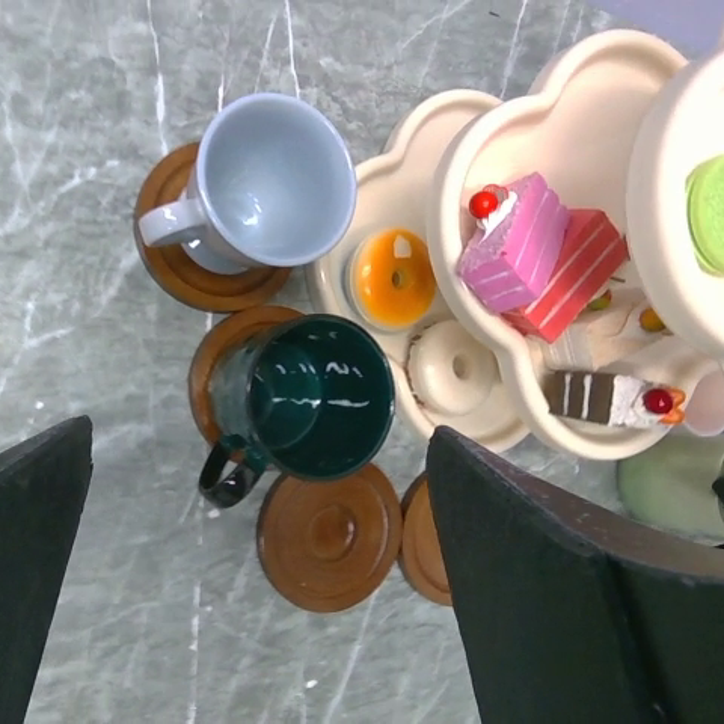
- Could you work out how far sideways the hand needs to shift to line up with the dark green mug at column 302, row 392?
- right 1.8 cm
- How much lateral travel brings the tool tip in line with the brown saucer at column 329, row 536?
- right 3.8 cm
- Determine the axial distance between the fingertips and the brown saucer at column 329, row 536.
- around 8.8 cm
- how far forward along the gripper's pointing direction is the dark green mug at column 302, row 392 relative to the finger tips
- around 15.4 cm
